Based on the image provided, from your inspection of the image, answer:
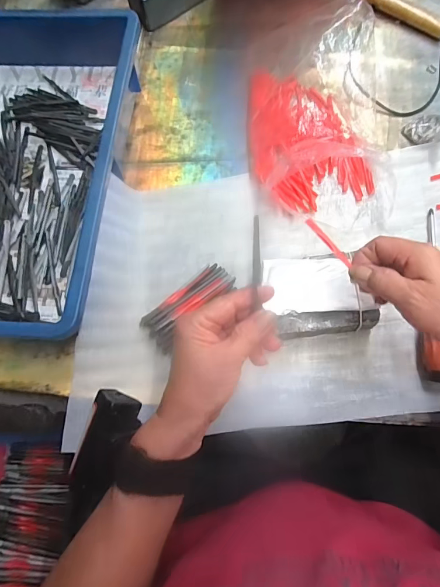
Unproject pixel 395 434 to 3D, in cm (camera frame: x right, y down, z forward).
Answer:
(20.3, 16.3, 41.6)

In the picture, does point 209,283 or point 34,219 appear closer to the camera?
point 209,283

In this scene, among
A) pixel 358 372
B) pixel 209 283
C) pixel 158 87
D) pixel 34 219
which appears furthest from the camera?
pixel 158 87

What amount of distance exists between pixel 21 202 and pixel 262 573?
1.545ft

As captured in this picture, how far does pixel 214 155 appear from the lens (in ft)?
1.601

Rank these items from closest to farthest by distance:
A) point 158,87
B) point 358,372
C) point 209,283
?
point 358,372 → point 209,283 → point 158,87

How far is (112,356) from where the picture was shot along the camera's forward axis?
0.403 metres

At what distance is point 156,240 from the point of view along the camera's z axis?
1.463 ft

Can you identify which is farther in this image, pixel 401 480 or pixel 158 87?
pixel 158 87

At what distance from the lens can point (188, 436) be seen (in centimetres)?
26.0

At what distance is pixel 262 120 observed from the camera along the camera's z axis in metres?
0.490

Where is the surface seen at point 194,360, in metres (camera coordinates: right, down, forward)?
(-0.017, 0.047, 0.262)

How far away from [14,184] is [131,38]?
0.233 m

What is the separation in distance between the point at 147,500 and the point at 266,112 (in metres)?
0.469

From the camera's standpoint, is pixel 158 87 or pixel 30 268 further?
pixel 158 87

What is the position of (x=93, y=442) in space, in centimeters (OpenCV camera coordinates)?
(-9.6, 11.3, 28.7)

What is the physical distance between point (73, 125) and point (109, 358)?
12.61 inches

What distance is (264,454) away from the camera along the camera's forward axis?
0.431 meters

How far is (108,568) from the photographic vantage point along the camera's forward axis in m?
0.243

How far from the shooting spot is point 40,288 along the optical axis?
436mm

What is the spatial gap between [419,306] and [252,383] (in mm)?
185

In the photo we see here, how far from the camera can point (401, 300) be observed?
10.25 inches

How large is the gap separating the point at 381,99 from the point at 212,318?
0.436 m
